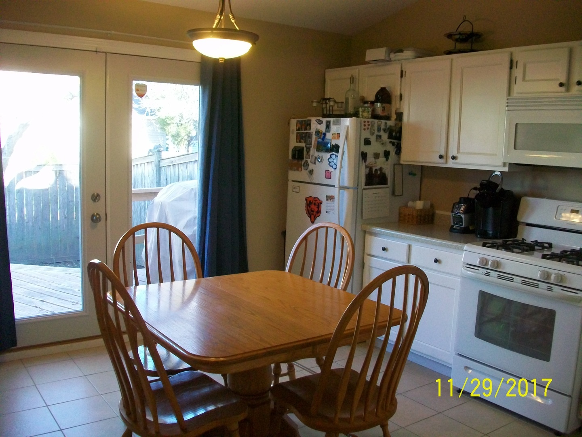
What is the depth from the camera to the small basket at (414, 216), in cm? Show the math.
Opposite edges: (398, 214), (434, 217)
Real size across the line of sight ≈ 27.6 cm
Apparent size = √((434 - 398)² + (217 - 214)²) = 36 px
Focal length ≈ 540 px
Depth = focal length × real size / apparent size = 540 × 27.6 / 36 = 414.0 cm
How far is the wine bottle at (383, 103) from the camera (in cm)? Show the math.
Opposite edges: (385, 86), (381, 119)
Real size across the line of sight ≈ 23.8 cm
Apparent size = √((385 - 381)² + (119 - 86)²) = 33 px
Depth = focal length × real size / apparent size = 540 × 23.8 / 33 = 389.5 cm
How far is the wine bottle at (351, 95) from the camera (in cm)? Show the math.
Opposite edges: (353, 75), (350, 117)
Real size across the line of sight ≈ 31.8 cm
Apparent size = √((353 - 350)² + (117 - 75)²) = 42 px
Depth = focal length × real size / apparent size = 540 × 31.8 / 42 = 408.9 cm
